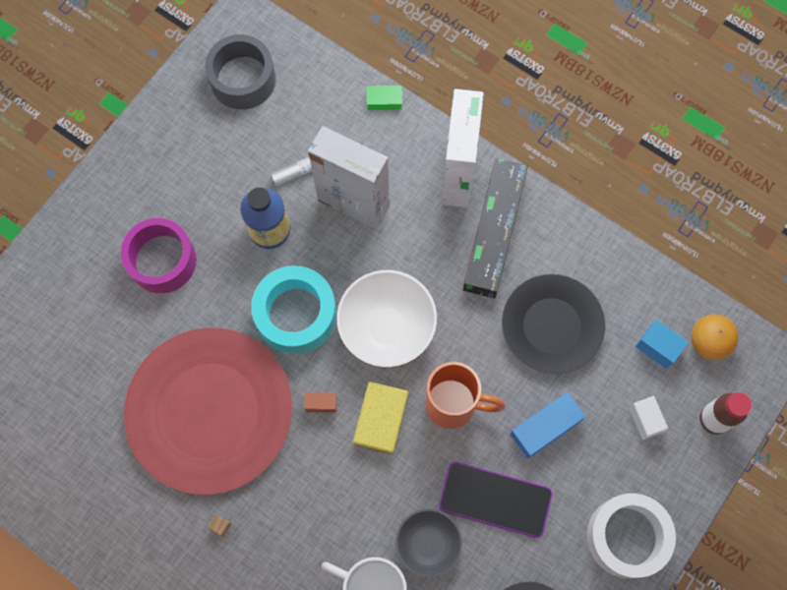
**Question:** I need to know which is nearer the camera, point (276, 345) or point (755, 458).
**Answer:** point (276, 345)

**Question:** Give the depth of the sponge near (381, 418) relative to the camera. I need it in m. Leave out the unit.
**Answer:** 1.47

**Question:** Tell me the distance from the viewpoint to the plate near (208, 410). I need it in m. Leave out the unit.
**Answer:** 1.49

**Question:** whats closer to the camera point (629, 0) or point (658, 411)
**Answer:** point (658, 411)

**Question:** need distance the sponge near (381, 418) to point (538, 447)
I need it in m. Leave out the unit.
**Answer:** 0.21

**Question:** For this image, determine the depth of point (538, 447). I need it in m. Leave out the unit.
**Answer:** 1.45

